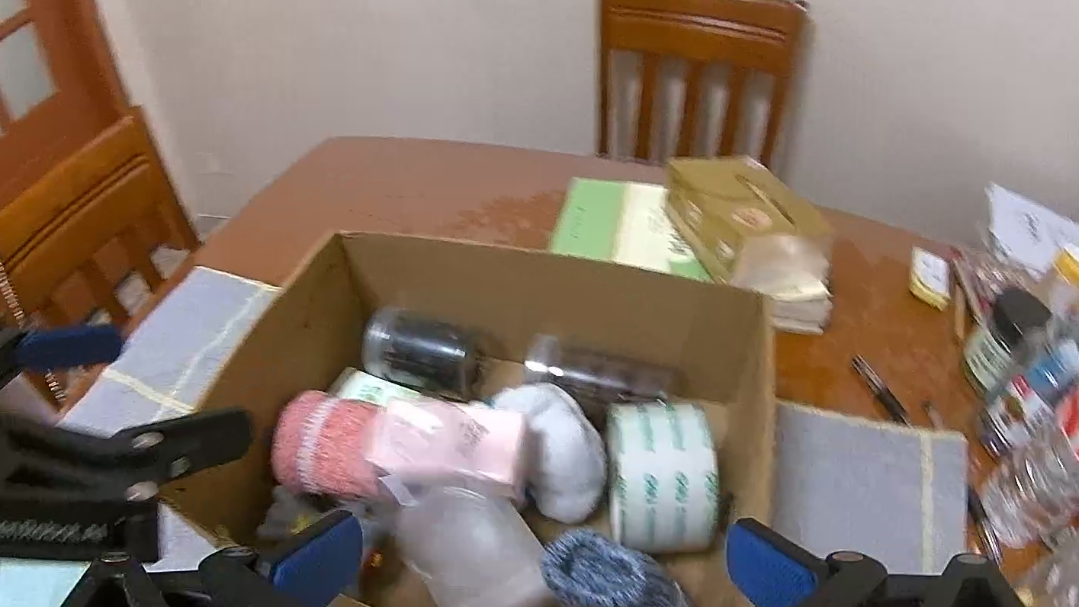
If the picture stays fixed, which way must the frame move to put the cardboard box @ (754, 235) in the centre, left or right? Answer: right
To get the cardboard box @ (754, 235) out of the picture by the shortest sideways route, do I slide it left or right? Answer: right
